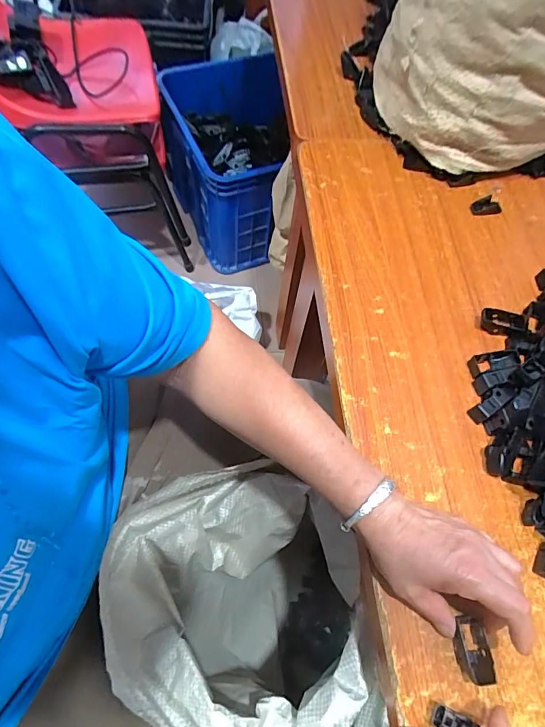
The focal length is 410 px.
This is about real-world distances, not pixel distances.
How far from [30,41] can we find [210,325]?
34.60 inches

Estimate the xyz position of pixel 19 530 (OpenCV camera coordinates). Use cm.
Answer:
(-17.2, 11.5, 26.5)

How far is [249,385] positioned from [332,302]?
0.189m

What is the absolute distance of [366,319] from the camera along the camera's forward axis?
1.566 feet

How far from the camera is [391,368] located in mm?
448

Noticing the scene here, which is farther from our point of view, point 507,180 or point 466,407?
point 507,180

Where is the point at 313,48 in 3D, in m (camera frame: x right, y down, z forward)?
(0.065, -0.481, 0.724)

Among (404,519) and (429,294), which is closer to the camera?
(404,519)

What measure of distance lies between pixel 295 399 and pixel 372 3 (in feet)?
2.640

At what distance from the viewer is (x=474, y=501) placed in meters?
0.381

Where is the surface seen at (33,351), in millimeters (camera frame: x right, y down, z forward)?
(-140, -5, 244)

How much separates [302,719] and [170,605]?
0.600ft

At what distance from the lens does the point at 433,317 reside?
486 mm

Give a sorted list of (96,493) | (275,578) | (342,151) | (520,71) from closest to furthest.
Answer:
(96,493) < (520,71) < (342,151) < (275,578)

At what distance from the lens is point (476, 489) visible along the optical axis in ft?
1.273

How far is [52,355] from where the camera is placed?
24.8 centimetres

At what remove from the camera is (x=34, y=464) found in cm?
26.9

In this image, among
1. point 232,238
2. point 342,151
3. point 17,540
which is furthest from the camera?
point 232,238

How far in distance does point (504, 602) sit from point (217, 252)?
1139 mm

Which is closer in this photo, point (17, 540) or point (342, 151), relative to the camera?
point (17, 540)

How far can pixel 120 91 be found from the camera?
0.981 m

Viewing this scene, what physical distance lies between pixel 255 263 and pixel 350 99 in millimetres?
617

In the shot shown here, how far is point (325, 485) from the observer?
1.094 feet
